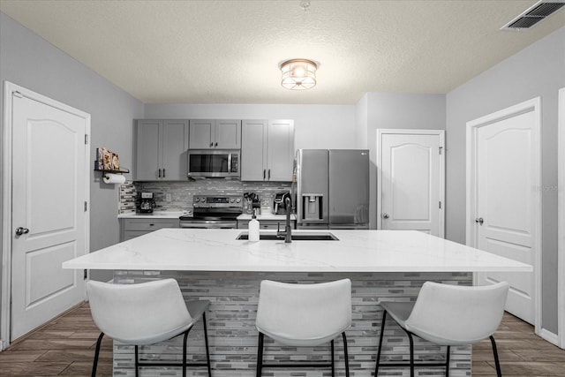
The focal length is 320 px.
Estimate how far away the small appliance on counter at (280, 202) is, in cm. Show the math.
Endpoints: (281, 191), (281, 214)
True size ≈ 33.2 cm
Apparent size = 214 - 191 = 23 px
Depth = focal length * true size / apparent size = 320 * 33.2 / 23 = 461.9 cm
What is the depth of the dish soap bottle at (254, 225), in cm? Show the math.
Endpoints: (253, 208), (253, 242)
True size ≈ 22.2 cm
Apparent size = 242 - 208 = 34 px
Depth = focal length * true size / apparent size = 320 * 22.2 / 34 = 208.9 cm
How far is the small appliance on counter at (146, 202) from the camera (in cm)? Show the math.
Endpoints: (147, 191), (147, 213)
True size ≈ 31.6 cm
Apparent size = 213 - 191 = 22 px
Depth = focal length * true size / apparent size = 320 * 31.6 / 22 = 459.6 cm
